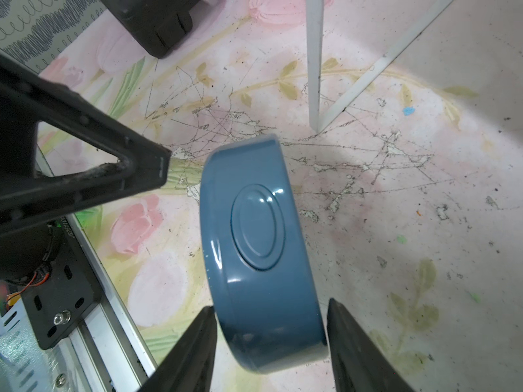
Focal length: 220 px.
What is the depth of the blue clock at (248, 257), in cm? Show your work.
Physical size ≈ 3.8 cm
Opposite edges: (206, 268), (304, 245)
Size in the image = √((304 − 206)² + (268 − 245)²) = 101 px
Depth = focal length × physical size / size in the image = 220 × 3.8 / 101 = 8.3 cm
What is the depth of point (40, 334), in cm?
21.6
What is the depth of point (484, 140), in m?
0.193
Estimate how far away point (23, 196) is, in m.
0.068
